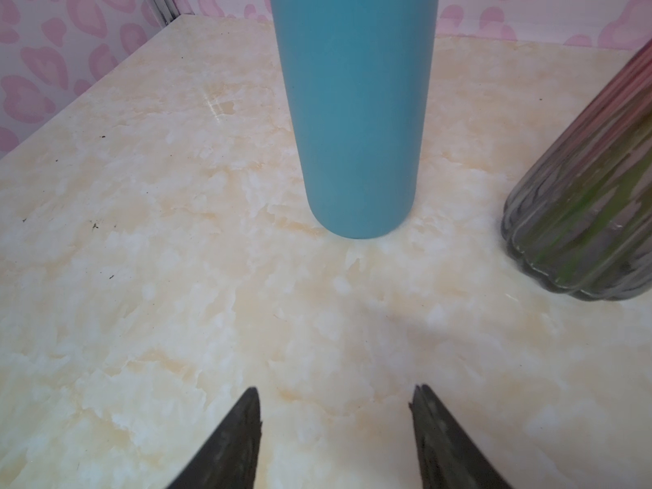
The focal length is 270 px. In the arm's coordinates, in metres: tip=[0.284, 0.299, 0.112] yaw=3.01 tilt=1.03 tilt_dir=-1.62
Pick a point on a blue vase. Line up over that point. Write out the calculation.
Blue vase: at (355, 48)
Spot straight below the gripper: (353, 414)
Error right in the picture ≈ 0.016 m
Error up in the picture ≈ 0.127 m
Picture right, in the arm's axes = (cos(yaw), sin(yaw)) = (cos(3.01), sin(3.01)) = (-0.991, 0.131)
Picture up, in the arm's axes = (-sin(yaw), cos(yaw)) = (-0.131, -0.991)
Move = error right * picture right + error up * picture up = 0.016 * (-0.991, 0.131) + 0.127 * (-0.131, -0.991) = (-0.032, -0.124) m
New position = tip + move = (0.284, 0.299) + (-0.032, -0.124) = (0.252, 0.175) m
Length of the move = sqrt((-0.032)^2 + (-0.124)^2) = 0.128 m
Lined up before moving (within 0.02 m)? 0.128 >= 0.02, so no
